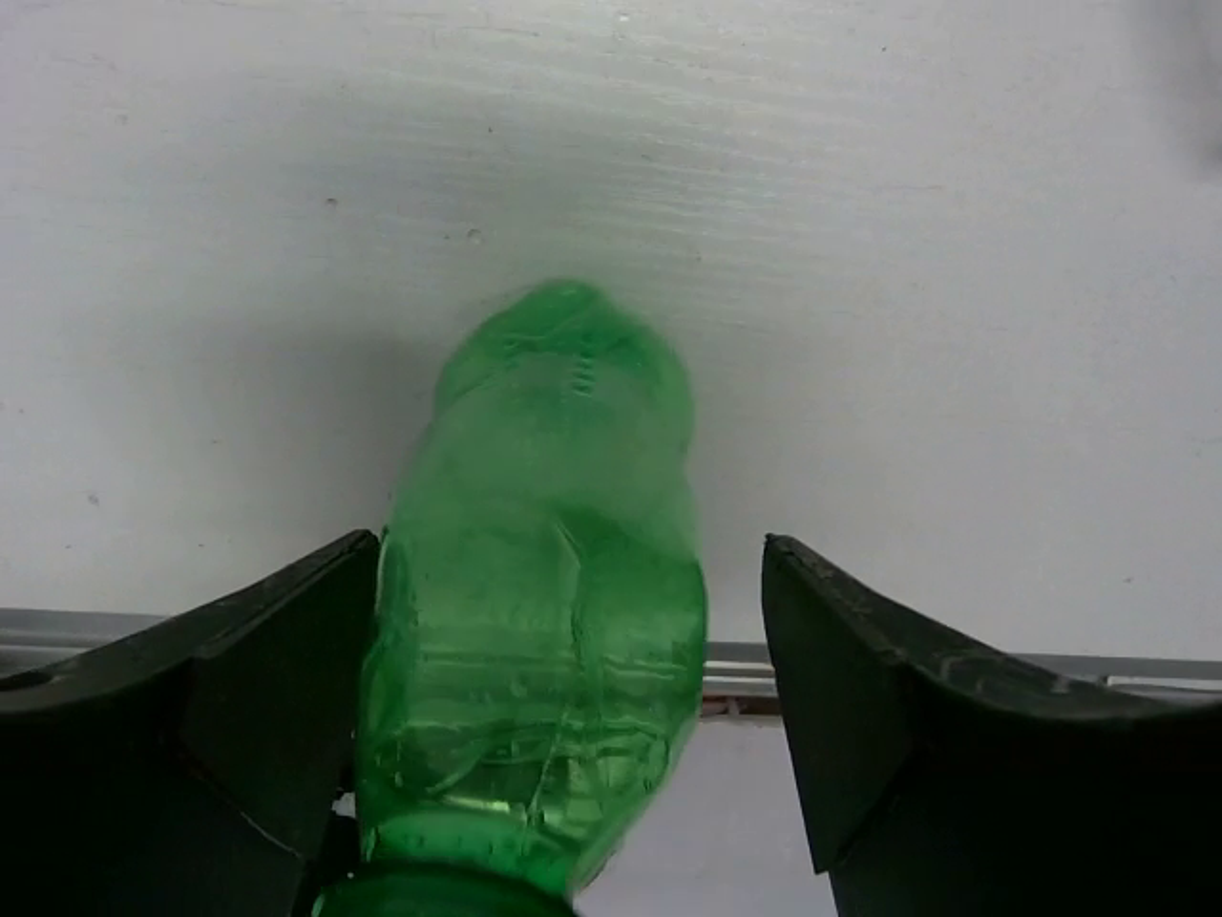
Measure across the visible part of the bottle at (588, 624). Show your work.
True size ≈ 5.6 cm
Opposite edges: (378, 586), (703, 645)
Size in pixels = sqrt((703 - 378)^2 + (645 - 586)^2) = 330 px
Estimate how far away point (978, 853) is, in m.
0.07
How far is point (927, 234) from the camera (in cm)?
18.7
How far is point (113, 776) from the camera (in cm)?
6.7
